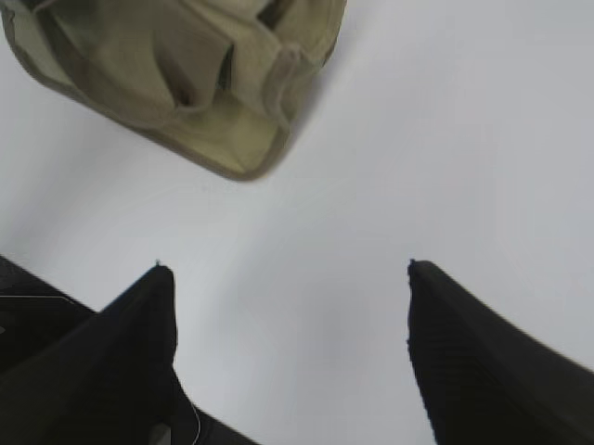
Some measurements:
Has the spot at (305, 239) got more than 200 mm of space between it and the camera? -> yes
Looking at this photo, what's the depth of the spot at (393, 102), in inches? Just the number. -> 17
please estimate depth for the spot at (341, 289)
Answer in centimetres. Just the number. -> 41
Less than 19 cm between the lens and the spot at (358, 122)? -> no
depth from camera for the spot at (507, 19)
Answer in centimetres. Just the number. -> 46
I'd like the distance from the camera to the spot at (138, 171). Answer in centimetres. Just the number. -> 40
